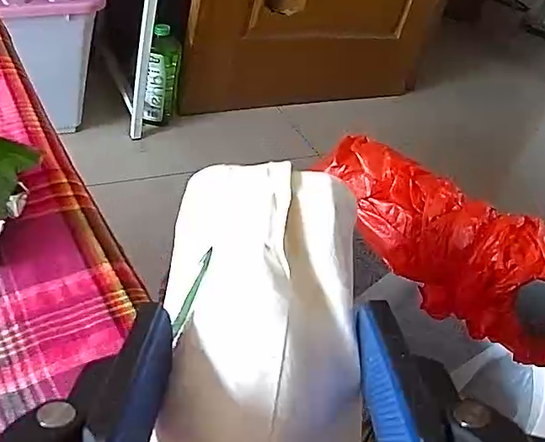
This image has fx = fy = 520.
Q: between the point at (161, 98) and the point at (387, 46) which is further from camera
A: point at (387, 46)
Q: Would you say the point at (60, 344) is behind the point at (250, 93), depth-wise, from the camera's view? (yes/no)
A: no
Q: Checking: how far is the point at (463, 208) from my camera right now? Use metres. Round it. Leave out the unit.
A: 0.2
